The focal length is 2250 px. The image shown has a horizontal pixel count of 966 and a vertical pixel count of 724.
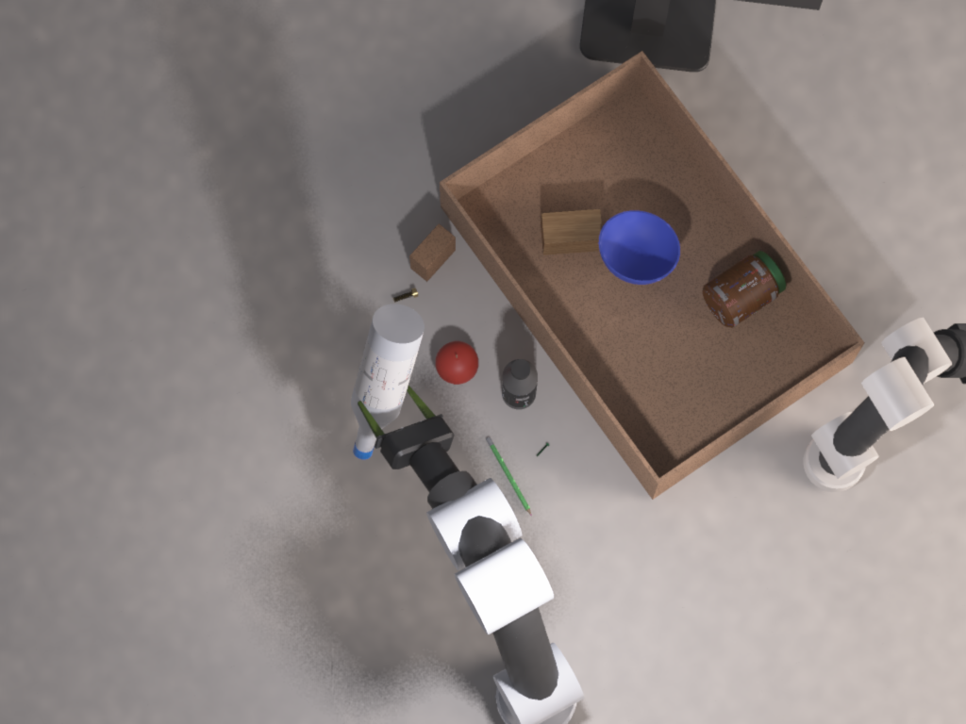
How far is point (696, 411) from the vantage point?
3629 mm

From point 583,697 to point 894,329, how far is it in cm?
81.7

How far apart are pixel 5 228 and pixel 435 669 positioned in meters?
1.02

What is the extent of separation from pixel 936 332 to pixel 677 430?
1.487 ft

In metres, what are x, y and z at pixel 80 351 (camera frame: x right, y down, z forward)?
(-0.653, -0.018, 3.656)

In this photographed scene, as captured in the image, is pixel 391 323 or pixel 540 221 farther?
pixel 540 221

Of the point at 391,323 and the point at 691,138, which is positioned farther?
the point at 691,138

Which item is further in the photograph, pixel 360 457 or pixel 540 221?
pixel 540 221

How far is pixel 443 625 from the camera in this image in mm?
3540

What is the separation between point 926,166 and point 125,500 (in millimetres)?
1425

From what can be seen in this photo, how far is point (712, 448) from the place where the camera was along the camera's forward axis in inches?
138.09

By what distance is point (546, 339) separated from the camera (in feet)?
11.78

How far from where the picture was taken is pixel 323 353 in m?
3.66

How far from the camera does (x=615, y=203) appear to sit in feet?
12.21

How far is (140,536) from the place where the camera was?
3.58 meters

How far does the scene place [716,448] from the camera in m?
3.53

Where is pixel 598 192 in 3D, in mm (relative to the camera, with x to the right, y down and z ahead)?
(191, -280, 3727)
